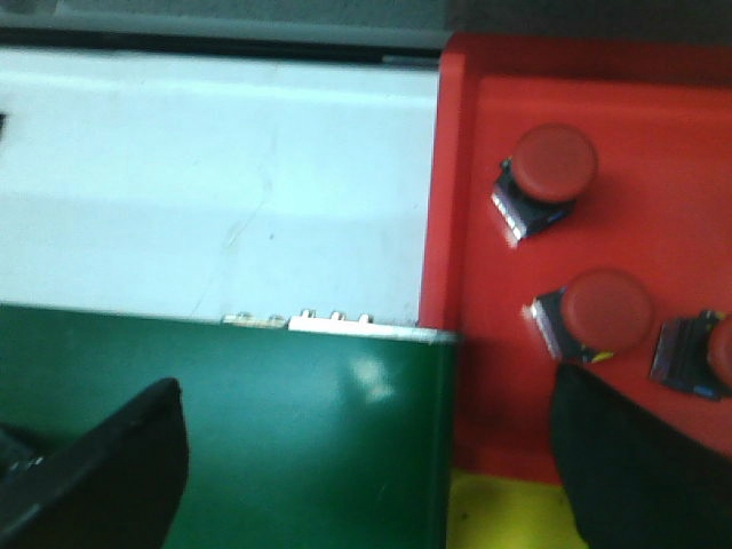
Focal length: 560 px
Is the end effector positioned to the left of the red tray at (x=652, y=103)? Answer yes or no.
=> Yes
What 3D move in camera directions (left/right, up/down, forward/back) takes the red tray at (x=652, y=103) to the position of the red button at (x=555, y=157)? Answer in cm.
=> Left 8.4cm / down 4.6cm / back 7.8cm
